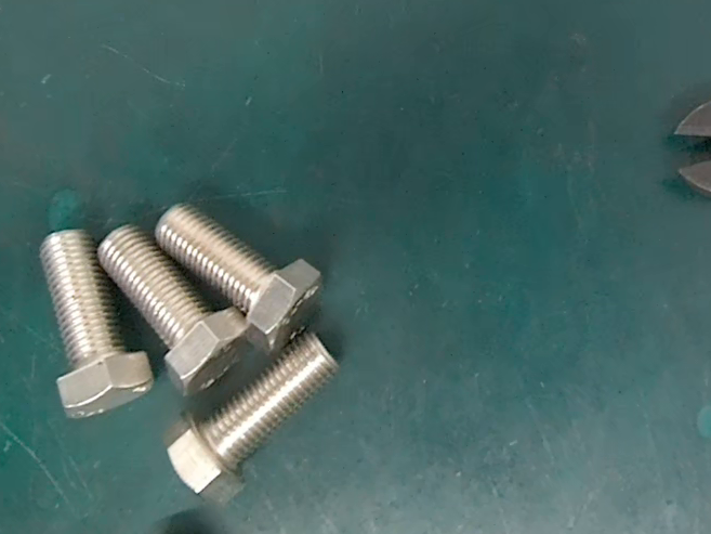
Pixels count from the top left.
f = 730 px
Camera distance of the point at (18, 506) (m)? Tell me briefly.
The camera is separated from the point at (18, 506) by 0.248 m.
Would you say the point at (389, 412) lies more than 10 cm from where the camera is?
yes
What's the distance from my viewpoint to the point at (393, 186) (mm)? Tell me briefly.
Looking through the camera, the point at (393, 186) is about 236 mm away.
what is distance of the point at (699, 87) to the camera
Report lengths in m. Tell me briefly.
In this image, the depth of the point at (699, 87) is roughly 0.223 m.
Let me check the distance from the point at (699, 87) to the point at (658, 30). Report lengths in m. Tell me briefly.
A string stretched from the point at (699, 87) to the point at (658, 30) would measure 0.022 m.
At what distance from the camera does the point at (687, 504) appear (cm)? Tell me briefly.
The point at (687, 504) has a depth from the camera of 21.6 cm.
